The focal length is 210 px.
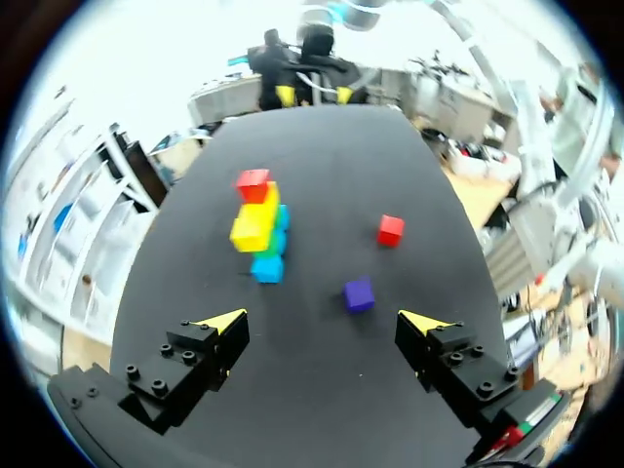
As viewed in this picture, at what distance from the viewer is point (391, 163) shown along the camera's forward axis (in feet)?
1.376

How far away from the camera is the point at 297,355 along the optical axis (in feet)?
0.704

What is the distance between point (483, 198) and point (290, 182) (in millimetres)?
1817

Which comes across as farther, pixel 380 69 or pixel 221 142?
pixel 380 69

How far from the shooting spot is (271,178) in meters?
0.408

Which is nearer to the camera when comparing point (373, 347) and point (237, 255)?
point (373, 347)

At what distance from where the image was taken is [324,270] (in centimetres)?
27.9

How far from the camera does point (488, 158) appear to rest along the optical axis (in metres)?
1.376

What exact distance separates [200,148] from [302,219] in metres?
1.064

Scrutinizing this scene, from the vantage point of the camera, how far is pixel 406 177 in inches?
15.22

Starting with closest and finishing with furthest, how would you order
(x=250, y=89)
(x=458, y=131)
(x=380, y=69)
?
(x=458, y=131) < (x=380, y=69) < (x=250, y=89)

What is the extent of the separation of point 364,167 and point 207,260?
0.355 meters

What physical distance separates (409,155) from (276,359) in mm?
495

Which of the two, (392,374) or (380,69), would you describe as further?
(380,69)

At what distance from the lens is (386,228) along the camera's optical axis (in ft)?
0.910

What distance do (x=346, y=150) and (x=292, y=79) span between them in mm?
217

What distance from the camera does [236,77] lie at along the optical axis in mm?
1777

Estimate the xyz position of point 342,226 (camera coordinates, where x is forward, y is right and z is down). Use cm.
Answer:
(32.2, 3.4, -1.8)

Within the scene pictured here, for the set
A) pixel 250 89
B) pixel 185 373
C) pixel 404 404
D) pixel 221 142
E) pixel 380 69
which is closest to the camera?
pixel 185 373

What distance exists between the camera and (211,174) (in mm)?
448

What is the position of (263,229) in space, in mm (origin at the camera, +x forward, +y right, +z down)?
(225, -65, -10)

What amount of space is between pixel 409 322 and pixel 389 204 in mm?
285

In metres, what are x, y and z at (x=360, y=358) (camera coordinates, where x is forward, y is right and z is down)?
(0.208, 0.045, 0.141)
